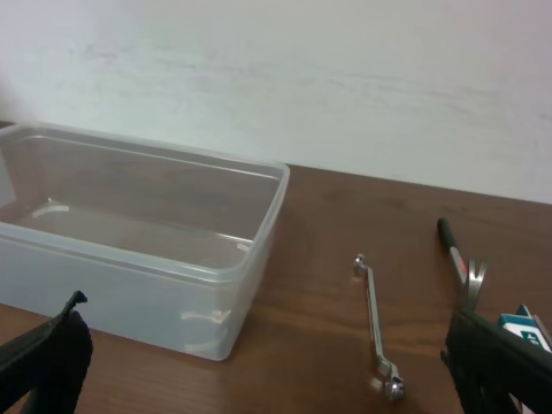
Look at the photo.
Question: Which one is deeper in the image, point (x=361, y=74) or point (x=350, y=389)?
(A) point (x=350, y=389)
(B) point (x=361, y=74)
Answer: (B)

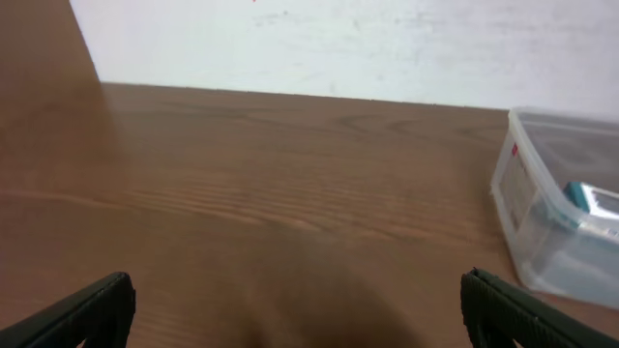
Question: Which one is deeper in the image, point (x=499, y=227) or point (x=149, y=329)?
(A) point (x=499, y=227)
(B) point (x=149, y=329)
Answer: (A)

